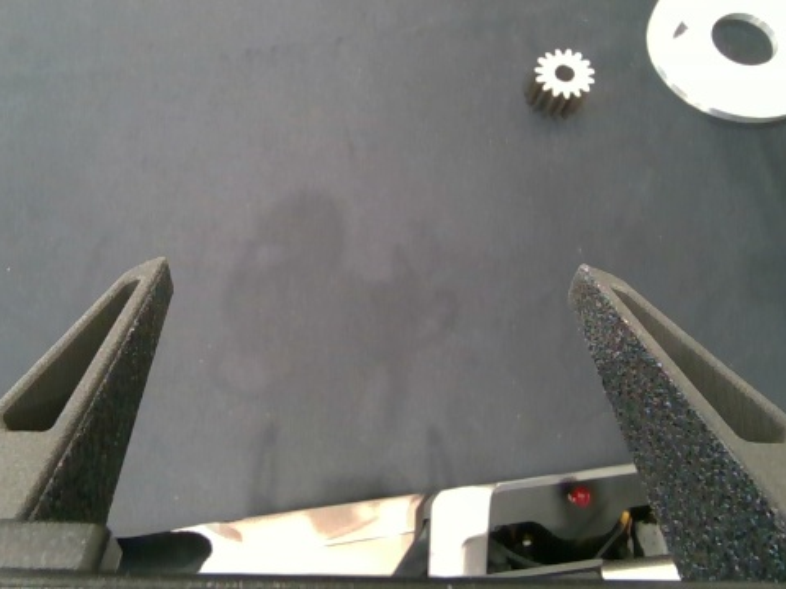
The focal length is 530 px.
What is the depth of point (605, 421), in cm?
34.5
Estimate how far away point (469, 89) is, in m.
0.416
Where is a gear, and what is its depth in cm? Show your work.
Location: (562, 79)
Opposite edges: (533, 71), (587, 92)
Size in pixels = sqrt((587 - 533)^2 + (92 - 71)^2) = 58 px
Physical size ≈ 4.1 cm
Distance from the camera = focal length * physical size / size in pixels = 530 * 4.1 / 58 = 37.5 cm
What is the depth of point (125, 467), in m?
0.341
